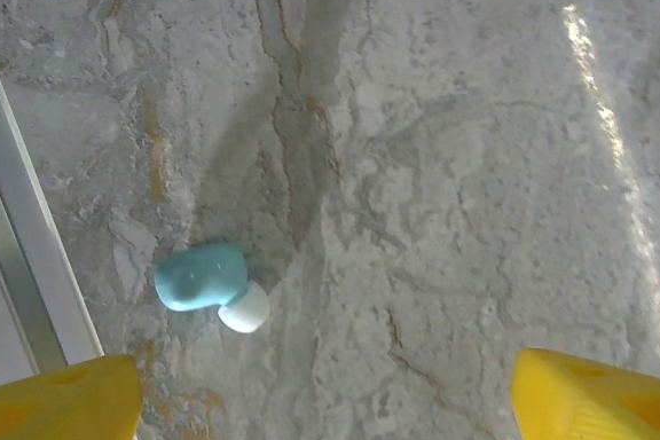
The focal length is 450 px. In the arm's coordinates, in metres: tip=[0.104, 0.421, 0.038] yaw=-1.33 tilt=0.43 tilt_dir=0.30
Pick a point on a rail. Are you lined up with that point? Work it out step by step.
Rail: pixel (10, 227)
Spot straight below the gripper: (327, 342)
Gap right in the image ≈ -0.080 m
Gap up in the image ≈ 0.031 m
Image right, in the arm's axes = (cos(yaw), sin(yaw)) = (cos(-1.33), sin(-1.33)) = (0.238, -0.971)
Image up, in the arm's axes = (-sin(yaw), cos(yaw)) = (0.971, 0.238)
Move = gap right × image right + gap up × image up = -0.080 × (0.238, -0.971) + 0.031 × (0.971, 0.238) = (0.011, 0.085) m
Goal = tip + move = (0.104, 0.421) + (0.011, 0.085) = (0.115, 0.506) m
Length of the move = √(0.011² + 0.085²) = 0.086 m
Lined up (within 0.02 m)? 0.086 ≥ 0.02, so no
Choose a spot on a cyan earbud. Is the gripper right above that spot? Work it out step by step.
Cyan earbud: pixel (207, 283)
Spot straight below the gripper: (327, 342)
Gap right in the image ≈ -0.027 m
Gap up in the image ≈ 0.018 m
Image right, in the arm's axes = (cos(yaw), sin(yaw)) = (cos(-1.33), sin(-1.33)) = (0.238, -0.971)
Image up, in the arm's axes = (-sin(yaw), cos(yaw)) = (0.971, 0.238)
Move = gap right × image right + gap up × image up = -0.027 × (0.238, -0.971) + 0.018 × (0.971, 0.238) = (0.011, 0.031) m
Goal = tip + move = (0.104, 0.421) + (0.011, 0.031) = (0.115, 0.452) m
Length of the move = √(0.011² + 0.031²) = 0.033 m
Lined up (within 0.02 m)? 0.033 ≥ 0.02, so no
